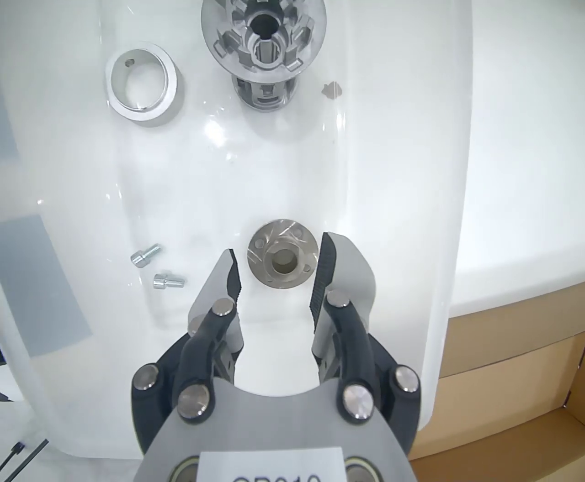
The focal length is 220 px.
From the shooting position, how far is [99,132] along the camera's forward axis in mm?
152

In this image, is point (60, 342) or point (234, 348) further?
point (60, 342)

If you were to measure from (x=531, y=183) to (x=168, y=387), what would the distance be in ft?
0.959

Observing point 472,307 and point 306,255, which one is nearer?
point 306,255

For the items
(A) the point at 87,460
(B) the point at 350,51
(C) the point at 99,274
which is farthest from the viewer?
(A) the point at 87,460

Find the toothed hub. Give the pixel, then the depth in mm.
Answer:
(263, 41), 97 mm

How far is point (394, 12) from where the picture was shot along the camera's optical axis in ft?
0.479

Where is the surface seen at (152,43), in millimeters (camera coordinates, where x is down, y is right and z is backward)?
(-127, -89, -134)

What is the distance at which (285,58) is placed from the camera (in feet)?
0.337

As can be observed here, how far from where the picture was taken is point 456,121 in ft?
0.545

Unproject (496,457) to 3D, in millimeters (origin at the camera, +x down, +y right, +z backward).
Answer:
(259, 245, -229)

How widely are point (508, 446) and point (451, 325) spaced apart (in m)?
0.216

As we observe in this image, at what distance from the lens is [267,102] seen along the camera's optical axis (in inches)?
5.68

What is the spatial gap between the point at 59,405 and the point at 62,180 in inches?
9.10

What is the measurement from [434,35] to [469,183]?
0.117 m

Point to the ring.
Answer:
(140, 84)

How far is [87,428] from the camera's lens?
21.5cm

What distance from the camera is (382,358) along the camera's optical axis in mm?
73

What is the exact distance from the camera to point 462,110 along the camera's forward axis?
164 mm
